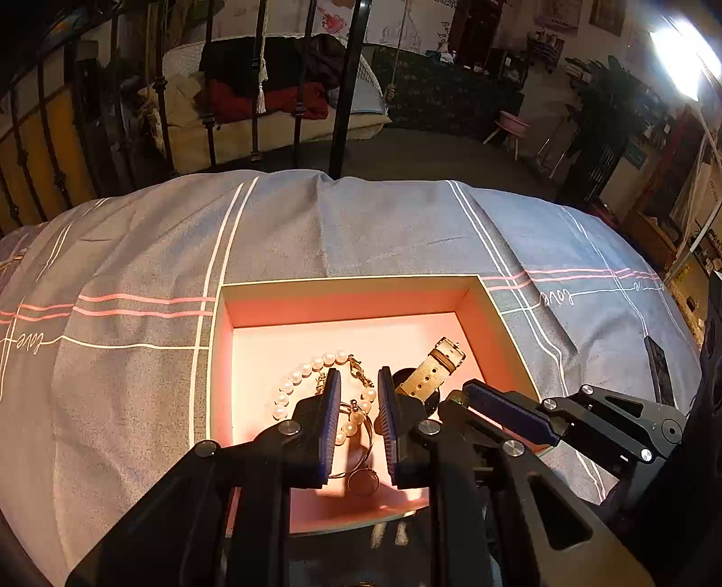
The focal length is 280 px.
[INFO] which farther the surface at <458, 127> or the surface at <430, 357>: the surface at <458, 127>
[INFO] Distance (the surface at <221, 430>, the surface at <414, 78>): 96.3 inches
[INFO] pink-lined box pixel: <352, 283>
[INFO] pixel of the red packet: not in the image
